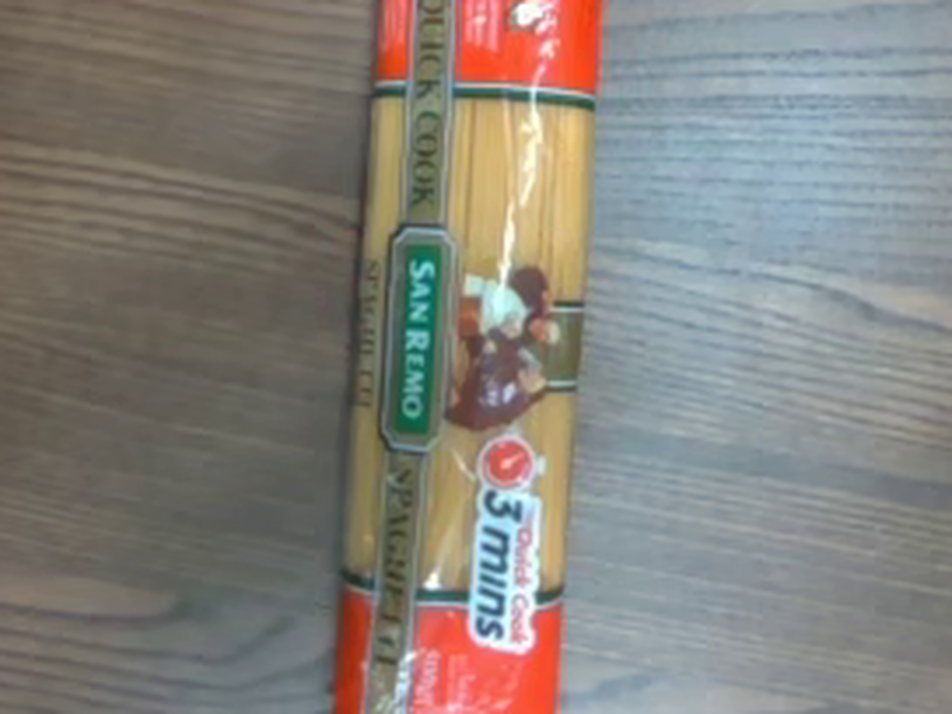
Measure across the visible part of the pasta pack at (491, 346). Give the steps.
Real span ≈ 8.1 cm
Edge pixels: (358, 339), (578, 352)
Span in the image = √((578 - 358)² + (352 - 339)²) = 220 px
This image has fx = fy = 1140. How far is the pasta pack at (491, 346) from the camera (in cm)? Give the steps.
Depth = focal length · real span / span in the image = 1140 · 8.1 / 220 = 42.0 cm
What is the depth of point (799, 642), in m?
0.438
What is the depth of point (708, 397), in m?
0.441
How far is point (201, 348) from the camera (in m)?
0.438
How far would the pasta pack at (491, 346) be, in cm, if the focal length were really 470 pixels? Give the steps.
Depth = focal length · real span / span in the image = 470 · 8.1 / 220 = 17.3 cm
